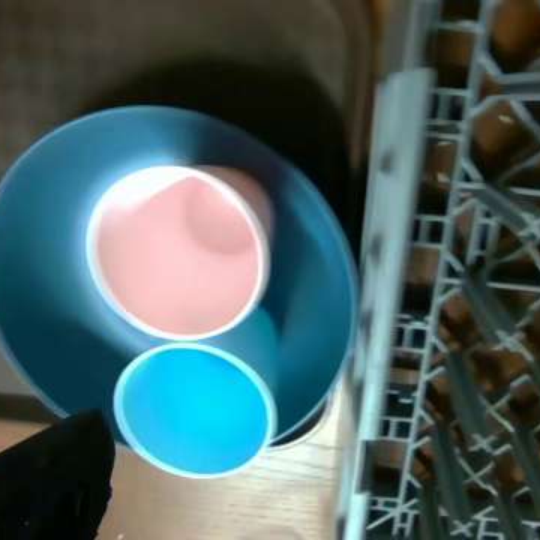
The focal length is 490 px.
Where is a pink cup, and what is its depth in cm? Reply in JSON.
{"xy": [180, 222], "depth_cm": 27.4}
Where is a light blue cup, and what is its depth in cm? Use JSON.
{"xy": [194, 402], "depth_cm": 27.3}
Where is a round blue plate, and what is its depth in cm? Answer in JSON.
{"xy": [69, 344], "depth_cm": 29.5}
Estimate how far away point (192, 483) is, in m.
0.356
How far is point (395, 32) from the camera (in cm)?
25.1
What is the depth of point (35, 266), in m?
0.274
